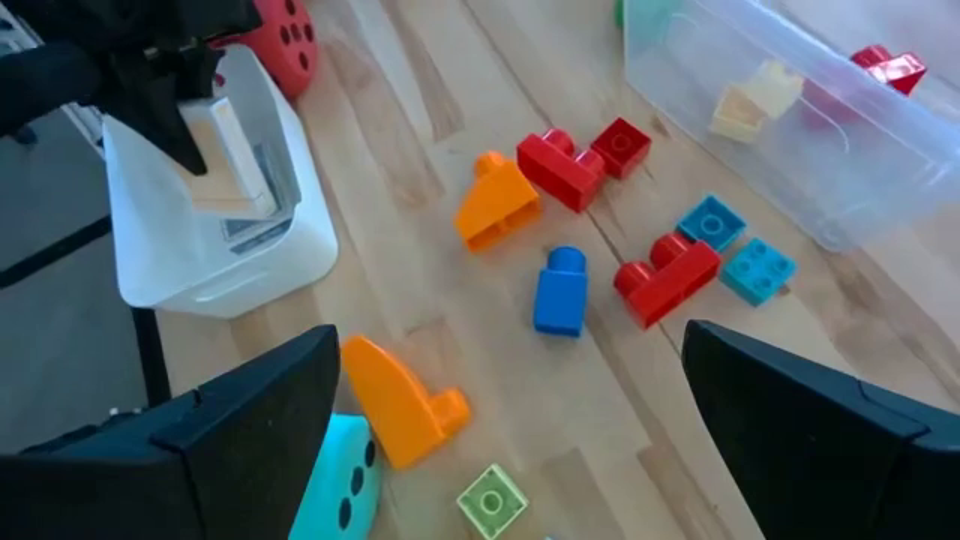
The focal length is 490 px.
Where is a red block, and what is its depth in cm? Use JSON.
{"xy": [567, 174], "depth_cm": 35.0}
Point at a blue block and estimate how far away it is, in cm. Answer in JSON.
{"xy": [755, 275], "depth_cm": 31.5}
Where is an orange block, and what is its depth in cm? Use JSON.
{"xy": [501, 204], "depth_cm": 35.4}
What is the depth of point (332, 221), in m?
0.416
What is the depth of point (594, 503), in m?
0.309
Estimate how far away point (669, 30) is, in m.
0.302
